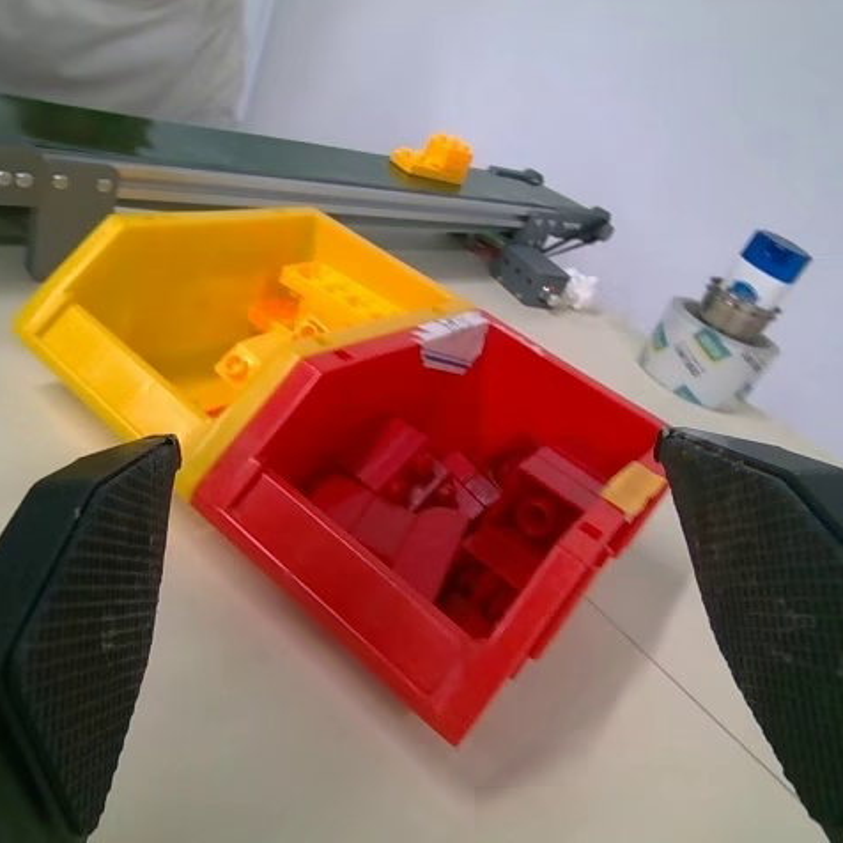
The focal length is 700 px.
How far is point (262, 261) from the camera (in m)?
0.36
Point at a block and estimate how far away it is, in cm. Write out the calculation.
Pixel: (433, 156)
Edge pixels: (401, 149), (472, 164)
Size in the image = √((472 - 401)² + (164 - 149)²) = 73 px
Real size ≈ 6.6 cm
Depth = focal length · real size / size in the image = 700 · 6.6 / 73 = 63.3 cm
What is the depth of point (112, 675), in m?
0.07
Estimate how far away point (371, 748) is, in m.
0.21
